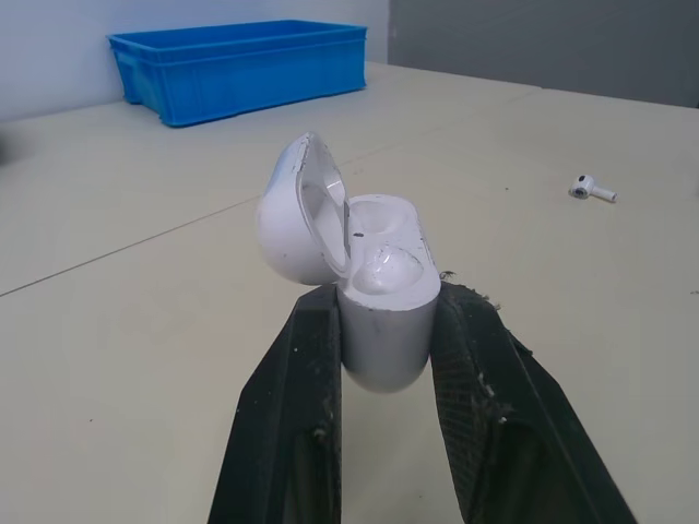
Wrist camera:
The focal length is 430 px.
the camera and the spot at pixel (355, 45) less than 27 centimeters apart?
no
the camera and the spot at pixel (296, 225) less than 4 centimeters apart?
no
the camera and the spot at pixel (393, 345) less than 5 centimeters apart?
no
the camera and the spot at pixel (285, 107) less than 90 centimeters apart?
yes
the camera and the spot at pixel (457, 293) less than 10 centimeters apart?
yes
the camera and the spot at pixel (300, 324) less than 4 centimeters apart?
no
